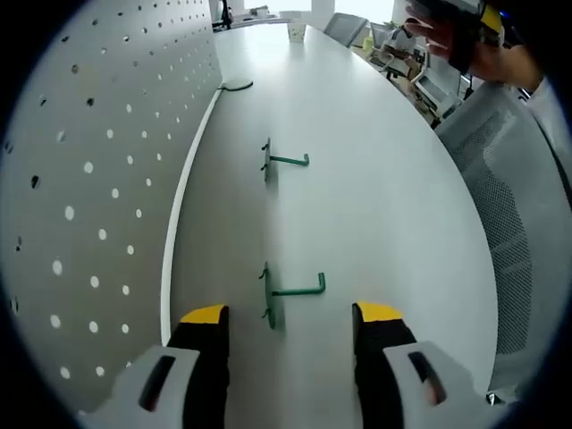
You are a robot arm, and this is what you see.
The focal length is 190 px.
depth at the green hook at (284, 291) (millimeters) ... 125
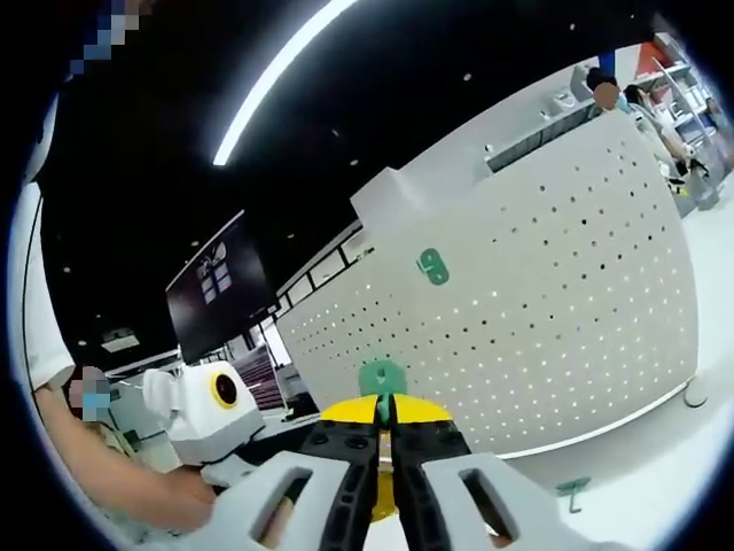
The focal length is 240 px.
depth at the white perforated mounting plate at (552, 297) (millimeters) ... 213
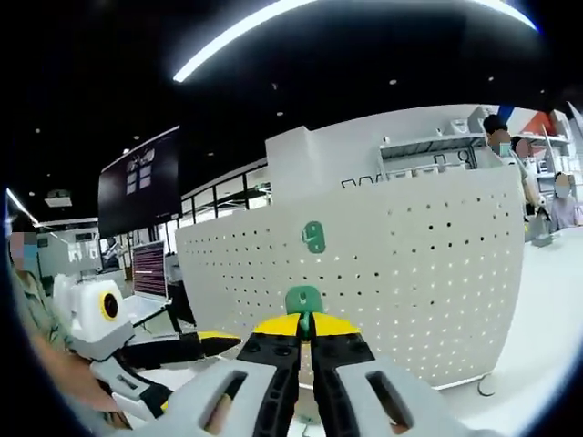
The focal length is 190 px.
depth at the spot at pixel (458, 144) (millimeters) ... 1749
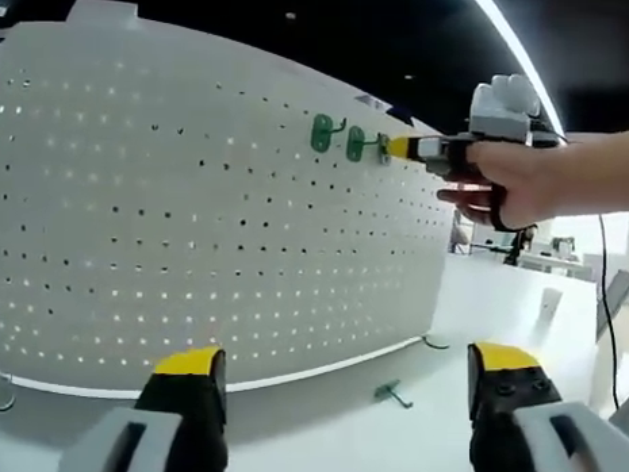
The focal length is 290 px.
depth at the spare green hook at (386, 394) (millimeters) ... 333
